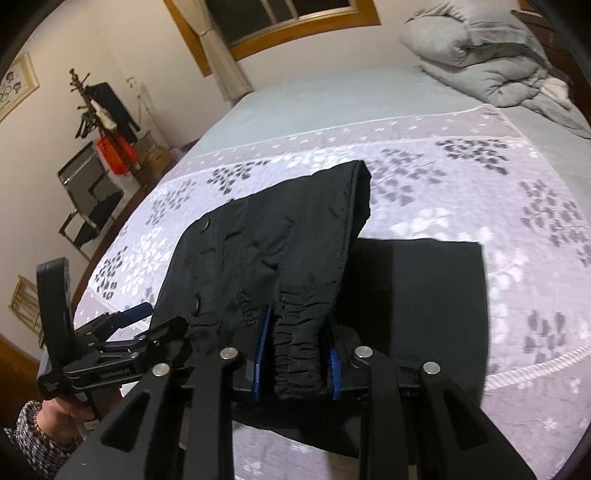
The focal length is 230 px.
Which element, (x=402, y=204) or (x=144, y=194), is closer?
(x=402, y=204)

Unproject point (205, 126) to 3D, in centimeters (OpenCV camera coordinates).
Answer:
(-99.2, -139.5, 209.8)

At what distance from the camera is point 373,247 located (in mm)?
270

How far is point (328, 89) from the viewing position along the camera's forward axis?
34.03 inches

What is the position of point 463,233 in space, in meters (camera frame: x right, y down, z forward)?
(0.219, -0.024, 0.235)

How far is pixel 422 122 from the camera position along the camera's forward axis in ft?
1.498

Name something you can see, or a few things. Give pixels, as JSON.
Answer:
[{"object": "chair", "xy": [89, 196]}, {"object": "coat rack", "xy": [100, 111]}, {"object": "gathered elastic waistband", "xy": [299, 332]}]

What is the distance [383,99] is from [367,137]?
1.098 ft

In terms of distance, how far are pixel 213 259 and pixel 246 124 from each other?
0.888 metres

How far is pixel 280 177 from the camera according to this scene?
47.3cm

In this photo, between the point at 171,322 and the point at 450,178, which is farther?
the point at 450,178

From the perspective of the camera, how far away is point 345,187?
14.7cm

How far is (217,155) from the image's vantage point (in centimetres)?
71.7

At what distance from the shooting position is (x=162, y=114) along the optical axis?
1932 millimetres

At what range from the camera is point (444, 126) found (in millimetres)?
412

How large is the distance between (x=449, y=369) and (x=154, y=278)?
484 mm

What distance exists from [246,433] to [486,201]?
1.465ft

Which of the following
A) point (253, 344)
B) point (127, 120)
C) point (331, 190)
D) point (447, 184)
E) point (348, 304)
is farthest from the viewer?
point (127, 120)
